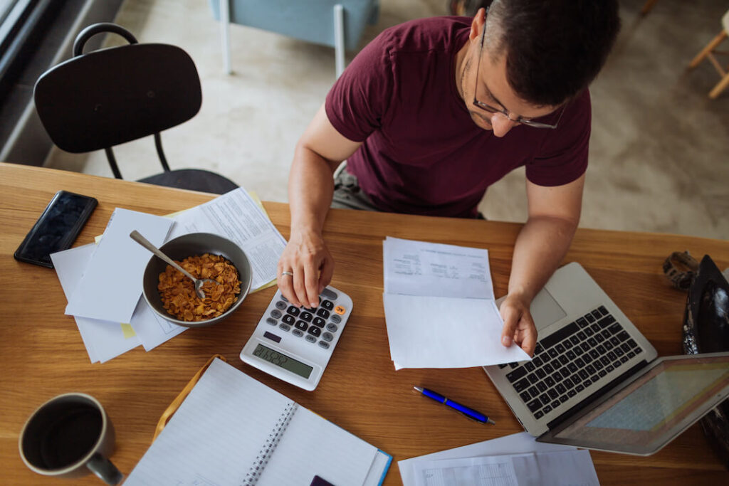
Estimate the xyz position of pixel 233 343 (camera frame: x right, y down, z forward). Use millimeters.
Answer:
(-230, 176, 768)

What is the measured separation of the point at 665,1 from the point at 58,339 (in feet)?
13.0

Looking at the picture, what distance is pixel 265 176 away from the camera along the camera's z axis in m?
1.97

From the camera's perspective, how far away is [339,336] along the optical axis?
2.60 ft

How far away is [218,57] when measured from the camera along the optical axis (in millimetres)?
2254

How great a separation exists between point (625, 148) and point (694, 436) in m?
1.92

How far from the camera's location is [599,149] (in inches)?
91.2

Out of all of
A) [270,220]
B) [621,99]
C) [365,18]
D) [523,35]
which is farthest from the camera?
[621,99]

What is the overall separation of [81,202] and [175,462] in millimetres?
538

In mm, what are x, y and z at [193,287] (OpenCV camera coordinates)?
(-299, 78, 765)

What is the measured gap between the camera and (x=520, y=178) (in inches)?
84.9

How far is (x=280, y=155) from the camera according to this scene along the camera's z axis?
6.65 ft

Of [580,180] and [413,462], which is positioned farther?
[580,180]

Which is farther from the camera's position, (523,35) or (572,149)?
(572,149)

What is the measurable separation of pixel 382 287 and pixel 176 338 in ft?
1.26

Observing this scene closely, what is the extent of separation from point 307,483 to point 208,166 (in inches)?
61.8

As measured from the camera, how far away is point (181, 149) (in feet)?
6.47

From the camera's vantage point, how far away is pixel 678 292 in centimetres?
97

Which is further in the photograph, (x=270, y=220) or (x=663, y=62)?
(x=663, y=62)

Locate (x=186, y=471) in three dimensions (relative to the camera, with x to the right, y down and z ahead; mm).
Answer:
(-261, 335, 644)

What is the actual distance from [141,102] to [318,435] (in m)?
0.93

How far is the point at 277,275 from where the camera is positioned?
0.83 metres

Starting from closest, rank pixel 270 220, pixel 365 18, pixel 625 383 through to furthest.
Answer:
1. pixel 625 383
2. pixel 270 220
3. pixel 365 18
